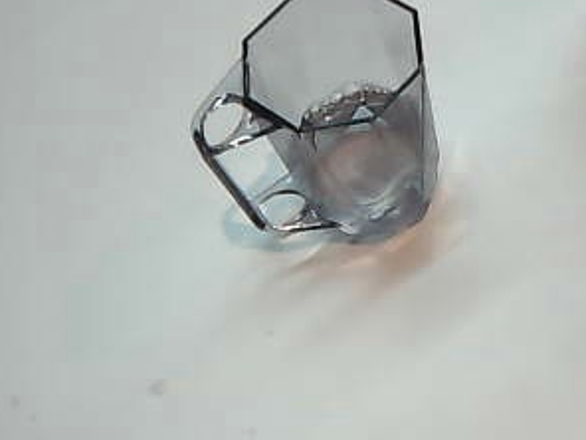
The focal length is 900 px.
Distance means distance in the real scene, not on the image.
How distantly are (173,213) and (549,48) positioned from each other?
0.726 ft

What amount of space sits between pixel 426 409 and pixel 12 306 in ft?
0.739

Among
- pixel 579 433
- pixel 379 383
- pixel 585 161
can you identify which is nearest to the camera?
pixel 579 433

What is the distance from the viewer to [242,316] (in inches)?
17.58

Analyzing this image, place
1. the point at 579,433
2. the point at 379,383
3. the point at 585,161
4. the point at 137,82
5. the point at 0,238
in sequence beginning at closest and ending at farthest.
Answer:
1. the point at 579,433
2. the point at 379,383
3. the point at 585,161
4. the point at 0,238
5. the point at 137,82

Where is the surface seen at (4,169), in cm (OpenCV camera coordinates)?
(-16.1, -2.8, 53.6)

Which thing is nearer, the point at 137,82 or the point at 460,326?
the point at 460,326

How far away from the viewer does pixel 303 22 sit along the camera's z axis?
0.408 meters

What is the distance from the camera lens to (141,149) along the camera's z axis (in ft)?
1.700

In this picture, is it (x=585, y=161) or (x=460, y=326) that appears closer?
(x=460, y=326)

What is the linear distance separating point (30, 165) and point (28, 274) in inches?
2.82

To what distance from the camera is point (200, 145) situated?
0.388m

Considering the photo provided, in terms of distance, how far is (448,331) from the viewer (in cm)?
41.3

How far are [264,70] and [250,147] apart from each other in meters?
0.101

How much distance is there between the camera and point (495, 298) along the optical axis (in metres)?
0.415

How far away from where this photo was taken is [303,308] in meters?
0.440

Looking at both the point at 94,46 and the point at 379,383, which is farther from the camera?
the point at 94,46

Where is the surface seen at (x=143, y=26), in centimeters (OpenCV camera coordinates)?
(-8.9, -11.6, 56.7)

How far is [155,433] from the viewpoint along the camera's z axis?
42.6 cm

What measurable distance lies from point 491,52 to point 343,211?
14.0cm

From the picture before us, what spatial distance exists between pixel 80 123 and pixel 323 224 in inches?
6.89

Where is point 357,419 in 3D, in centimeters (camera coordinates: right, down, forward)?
(2.9, 9.0, 40.3)

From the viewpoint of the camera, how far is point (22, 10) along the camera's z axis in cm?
60.1
